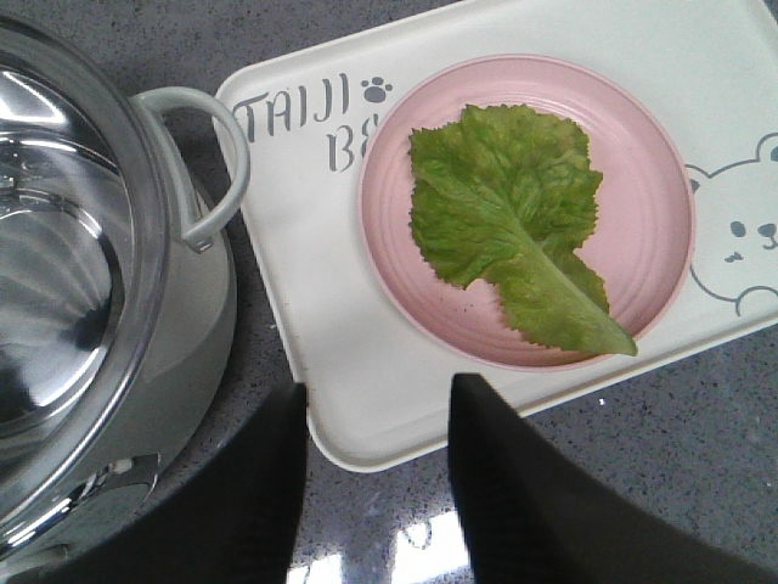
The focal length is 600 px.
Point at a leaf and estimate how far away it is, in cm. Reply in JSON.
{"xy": [503, 212], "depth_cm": 35.5}
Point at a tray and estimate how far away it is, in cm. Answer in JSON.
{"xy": [698, 61], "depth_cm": 41.1}
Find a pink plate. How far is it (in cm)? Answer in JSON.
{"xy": [638, 248], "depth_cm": 37.3}
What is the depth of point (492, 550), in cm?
10.4
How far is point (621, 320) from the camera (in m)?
0.353
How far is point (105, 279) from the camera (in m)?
0.318
